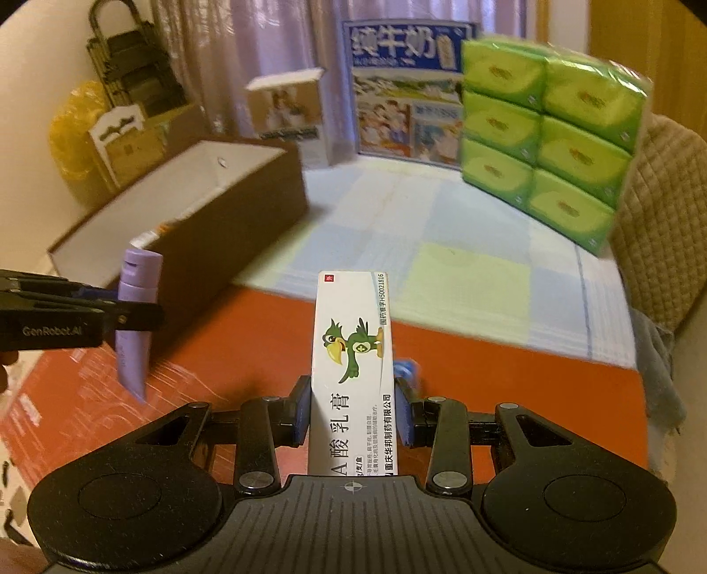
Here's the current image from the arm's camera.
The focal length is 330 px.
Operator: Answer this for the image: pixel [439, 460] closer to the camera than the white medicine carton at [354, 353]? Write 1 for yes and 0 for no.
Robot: 1
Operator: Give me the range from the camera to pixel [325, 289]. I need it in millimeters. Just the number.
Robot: 158
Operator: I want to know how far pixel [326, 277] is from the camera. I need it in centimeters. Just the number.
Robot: 16.2
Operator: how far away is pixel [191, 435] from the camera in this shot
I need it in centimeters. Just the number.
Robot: 6.9
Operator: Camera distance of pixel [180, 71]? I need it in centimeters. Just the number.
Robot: 137.3
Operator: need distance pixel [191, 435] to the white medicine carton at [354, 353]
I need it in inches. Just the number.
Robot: 3.2
